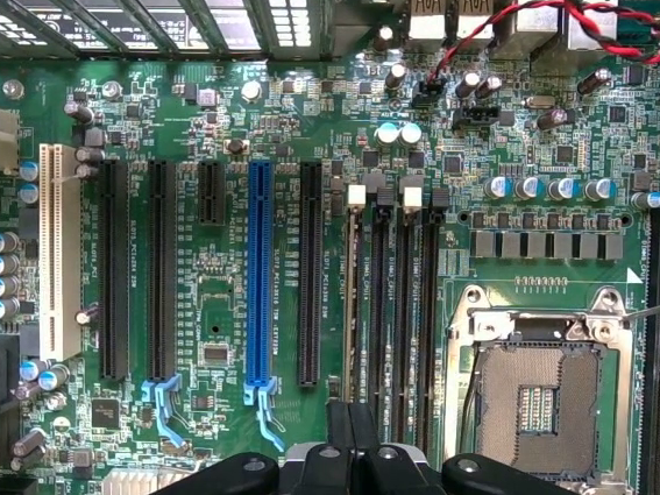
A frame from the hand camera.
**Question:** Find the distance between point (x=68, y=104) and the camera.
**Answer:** Point (x=68, y=104) lies at roughly 18 centimeters from the camera.

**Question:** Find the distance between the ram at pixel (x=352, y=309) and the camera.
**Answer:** The ram at pixel (x=352, y=309) lies at roughly 19 centimeters from the camera.

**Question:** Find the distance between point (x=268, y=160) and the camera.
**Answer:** Point (x=268, y=160) lies at roughly 19 centimeters from the camera.

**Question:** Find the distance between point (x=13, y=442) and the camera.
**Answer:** Point (x=13, y=442) lies at roughly 19 centimeters from the camera.

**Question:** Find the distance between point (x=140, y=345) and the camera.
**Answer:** Point (x=140, y=345) lies at roughly 19 centimeters from the camera.

